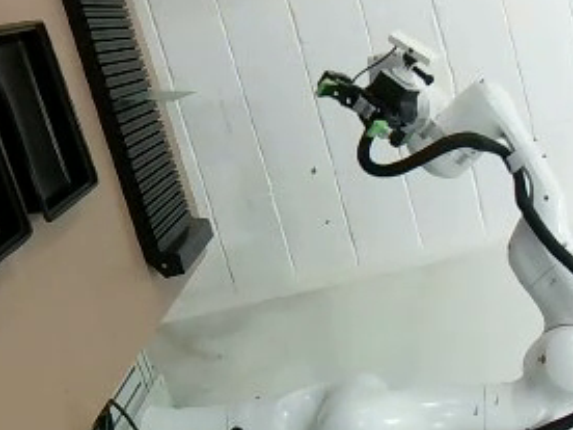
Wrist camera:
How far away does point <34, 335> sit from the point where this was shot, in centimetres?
64.6 centimetres
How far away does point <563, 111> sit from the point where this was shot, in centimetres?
204.7 centimetres
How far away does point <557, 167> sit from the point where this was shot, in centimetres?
208.8 centimetres
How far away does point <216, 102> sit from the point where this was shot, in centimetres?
215.9 centimetres
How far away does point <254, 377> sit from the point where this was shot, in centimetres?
228.4 centimetres
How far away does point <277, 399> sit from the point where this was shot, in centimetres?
113.4 centimetres
